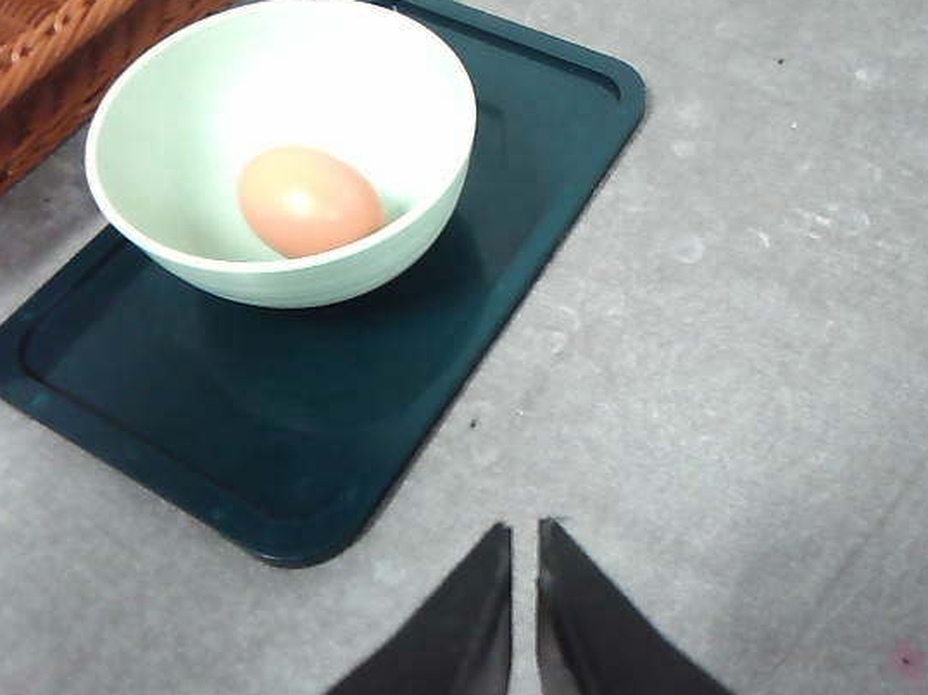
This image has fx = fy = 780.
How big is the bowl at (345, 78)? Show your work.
Actual span ~ 12.3 cm
Edges: (87, 152), (470, 152)
Apparent span = 470 - 87 = 383 px
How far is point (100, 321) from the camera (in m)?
0.301
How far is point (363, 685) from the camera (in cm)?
7.8
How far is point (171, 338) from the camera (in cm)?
29.7
